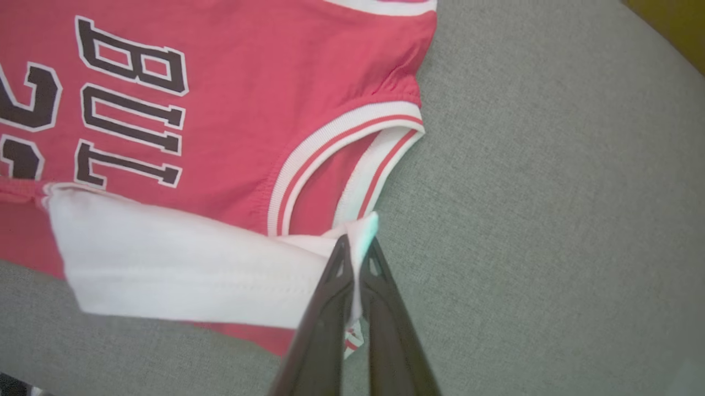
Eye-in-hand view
1. What's the camera's distance to the surface at <386, 151> in cm?
17.4 cm.
2. How far does the surface at <345, 40> lie from the point of view of this shot in cm?
16.9 cm.
3. how far the surface at <245, 372> from the surface at <481, 149>
[cm]
22.7 cm.
4. What's the depth of the surface at <218, 114> in this frame in cm?
16.5 cm.
